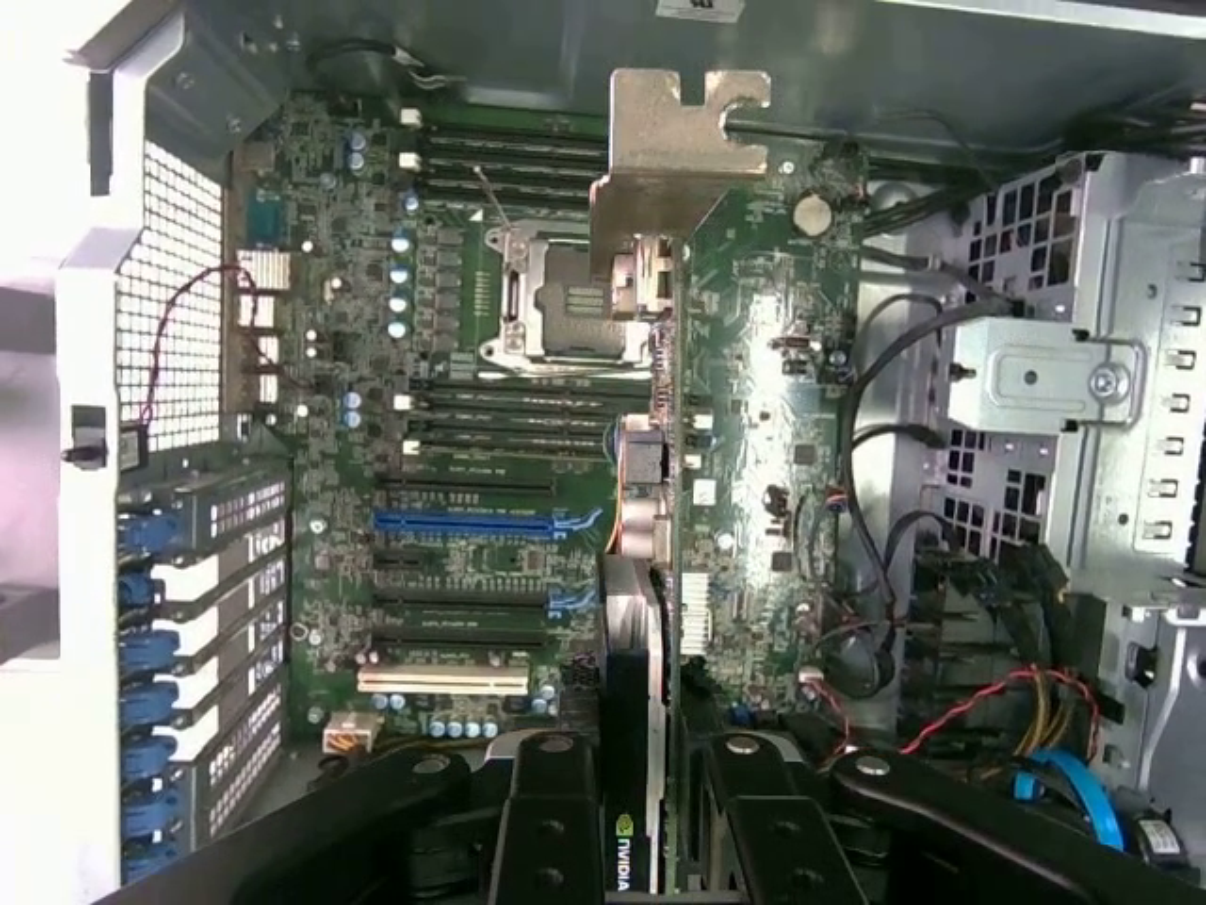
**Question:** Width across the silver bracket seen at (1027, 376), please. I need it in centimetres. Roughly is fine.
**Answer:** approx. 5 cm

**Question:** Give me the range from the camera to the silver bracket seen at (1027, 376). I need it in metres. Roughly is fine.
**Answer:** approx. 0.32 m

